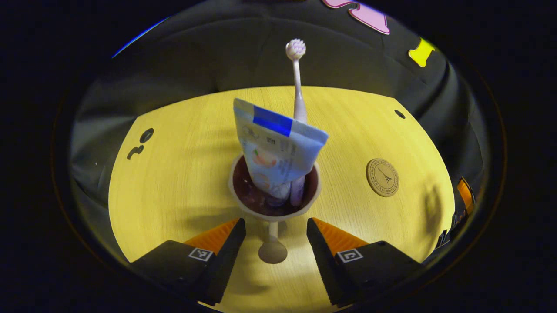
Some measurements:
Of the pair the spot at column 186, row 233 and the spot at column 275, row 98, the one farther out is the spot at column 275, row 98.
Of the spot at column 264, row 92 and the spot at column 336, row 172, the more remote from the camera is the spot at column 264, row 92.
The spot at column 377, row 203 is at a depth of 19.0 centimeters.
